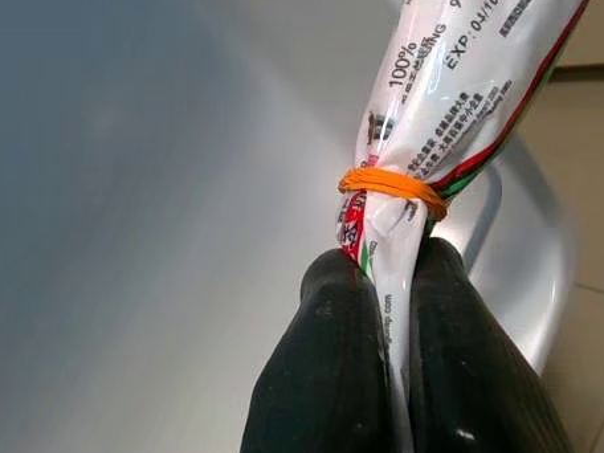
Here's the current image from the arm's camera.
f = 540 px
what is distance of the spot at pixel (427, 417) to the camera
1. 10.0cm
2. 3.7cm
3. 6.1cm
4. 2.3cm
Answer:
3.
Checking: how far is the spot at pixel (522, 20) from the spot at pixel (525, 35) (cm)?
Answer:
0.2cm
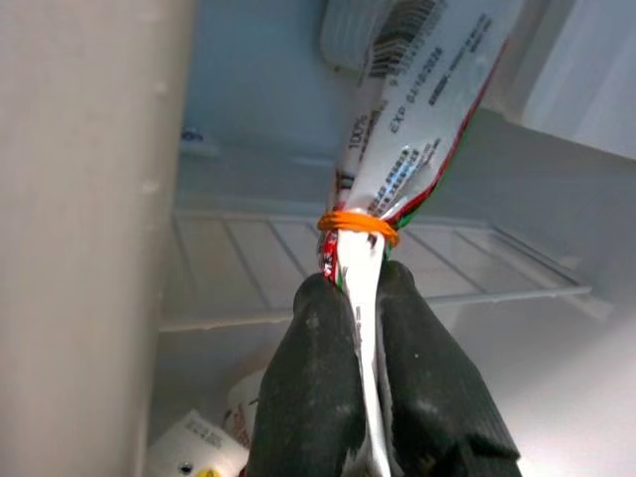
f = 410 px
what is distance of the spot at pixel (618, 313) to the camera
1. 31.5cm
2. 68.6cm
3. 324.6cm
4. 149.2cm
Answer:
1.
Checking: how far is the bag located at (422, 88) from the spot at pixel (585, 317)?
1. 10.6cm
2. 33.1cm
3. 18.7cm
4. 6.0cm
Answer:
2.
